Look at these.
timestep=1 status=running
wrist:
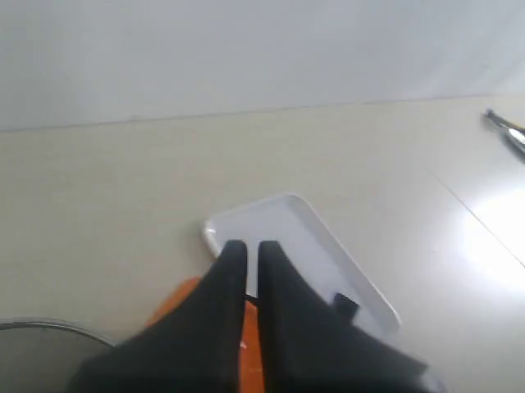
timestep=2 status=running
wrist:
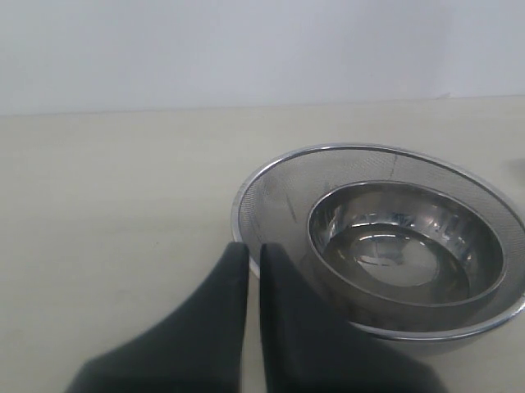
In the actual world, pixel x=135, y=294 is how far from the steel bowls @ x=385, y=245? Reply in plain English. I get 21.5 centimetres.
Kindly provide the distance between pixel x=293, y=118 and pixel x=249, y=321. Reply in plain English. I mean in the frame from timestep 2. My estimate is 39.6 centimetres.
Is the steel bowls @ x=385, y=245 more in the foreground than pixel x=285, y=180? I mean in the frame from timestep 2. Yes.
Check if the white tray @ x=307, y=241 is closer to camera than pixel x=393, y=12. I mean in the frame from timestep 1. Yes.
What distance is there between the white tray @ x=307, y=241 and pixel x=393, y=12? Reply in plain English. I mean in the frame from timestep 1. Somewhere around 47.8 centimetres.
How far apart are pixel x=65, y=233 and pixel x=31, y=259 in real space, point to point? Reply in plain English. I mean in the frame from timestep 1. About 4.5 centimetres, straight-line.
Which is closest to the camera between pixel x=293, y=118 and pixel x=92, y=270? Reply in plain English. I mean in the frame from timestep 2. The nearer one is pixel x=92, y=270.
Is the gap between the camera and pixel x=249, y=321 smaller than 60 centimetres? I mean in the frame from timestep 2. Yes.
